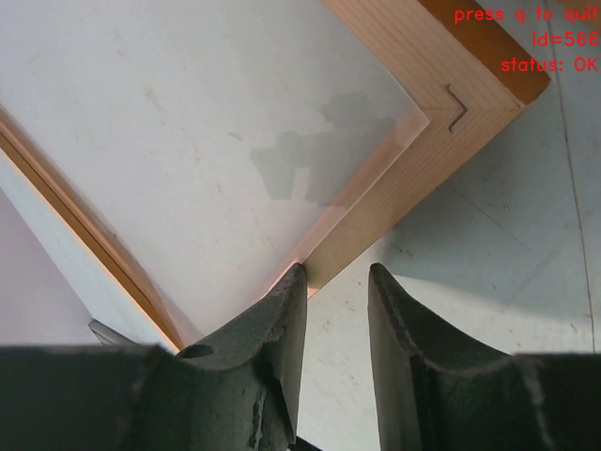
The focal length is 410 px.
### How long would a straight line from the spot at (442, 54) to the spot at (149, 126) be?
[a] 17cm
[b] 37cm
a

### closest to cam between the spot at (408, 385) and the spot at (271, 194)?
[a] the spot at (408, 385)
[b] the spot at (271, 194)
a

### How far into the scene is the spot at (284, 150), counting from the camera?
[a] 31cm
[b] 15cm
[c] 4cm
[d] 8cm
b

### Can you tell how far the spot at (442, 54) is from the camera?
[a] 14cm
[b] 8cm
b

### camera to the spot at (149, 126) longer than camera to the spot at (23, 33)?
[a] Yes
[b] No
b

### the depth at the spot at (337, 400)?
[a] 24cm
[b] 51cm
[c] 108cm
a

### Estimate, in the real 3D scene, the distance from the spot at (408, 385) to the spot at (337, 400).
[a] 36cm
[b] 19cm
b

